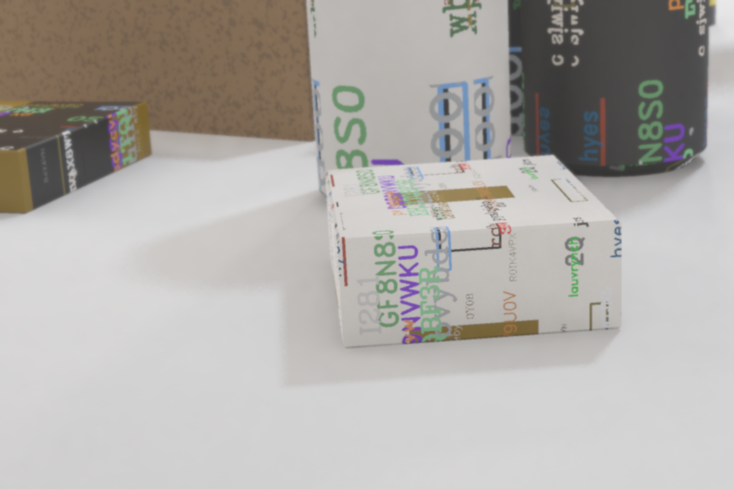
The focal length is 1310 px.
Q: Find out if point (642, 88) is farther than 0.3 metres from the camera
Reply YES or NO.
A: YES
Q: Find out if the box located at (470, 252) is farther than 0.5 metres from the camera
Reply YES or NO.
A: NO
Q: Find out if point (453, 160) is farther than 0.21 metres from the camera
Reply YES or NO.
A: YES
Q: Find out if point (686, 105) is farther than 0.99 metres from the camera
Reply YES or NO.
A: NO
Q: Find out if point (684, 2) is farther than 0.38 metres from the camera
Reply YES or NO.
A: YES
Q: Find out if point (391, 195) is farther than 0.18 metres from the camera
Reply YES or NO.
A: YES
